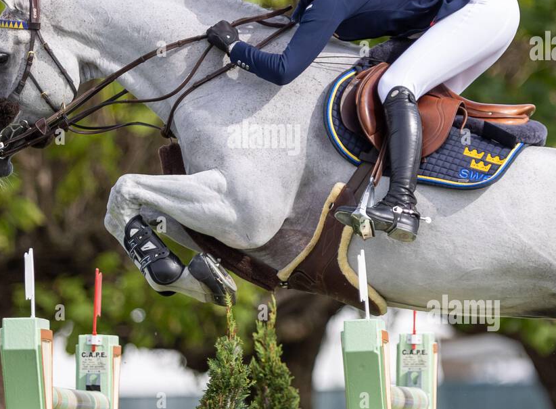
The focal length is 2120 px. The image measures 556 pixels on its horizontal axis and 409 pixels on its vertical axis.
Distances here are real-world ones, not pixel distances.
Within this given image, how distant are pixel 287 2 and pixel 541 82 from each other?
2.59 m

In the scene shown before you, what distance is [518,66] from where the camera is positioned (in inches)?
865

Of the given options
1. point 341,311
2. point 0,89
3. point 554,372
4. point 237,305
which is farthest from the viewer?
point 554,372

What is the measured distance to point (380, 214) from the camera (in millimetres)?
8247

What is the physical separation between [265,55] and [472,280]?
1274 millimetres

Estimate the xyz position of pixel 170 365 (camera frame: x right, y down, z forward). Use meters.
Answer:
(-1.24, 1.87, 24.59)

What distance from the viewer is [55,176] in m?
21.3

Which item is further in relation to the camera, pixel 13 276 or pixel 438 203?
pixel 13 276

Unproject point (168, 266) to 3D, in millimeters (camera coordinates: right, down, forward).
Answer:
(-455, 257, 8768)

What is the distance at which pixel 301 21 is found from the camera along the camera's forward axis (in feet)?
29.1

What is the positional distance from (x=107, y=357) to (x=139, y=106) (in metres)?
8.28

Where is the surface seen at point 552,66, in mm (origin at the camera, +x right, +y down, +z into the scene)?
(2765, -1387, 21296)

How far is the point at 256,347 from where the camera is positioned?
32.3ft

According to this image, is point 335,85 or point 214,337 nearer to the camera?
point 335,85

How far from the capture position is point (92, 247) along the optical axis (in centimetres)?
2061

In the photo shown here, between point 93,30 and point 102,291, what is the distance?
32.3 ft

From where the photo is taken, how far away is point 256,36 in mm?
9613

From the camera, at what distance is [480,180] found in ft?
28.2

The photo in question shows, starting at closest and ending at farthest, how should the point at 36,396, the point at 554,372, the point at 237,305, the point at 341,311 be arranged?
the point at 36,396 → the point at 237,305 → the point at 341,311 → the point at 554,372

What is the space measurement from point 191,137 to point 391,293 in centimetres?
113

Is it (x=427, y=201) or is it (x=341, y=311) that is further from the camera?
(x=341, y=311)

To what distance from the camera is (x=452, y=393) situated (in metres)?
46.0

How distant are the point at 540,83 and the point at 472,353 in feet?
133
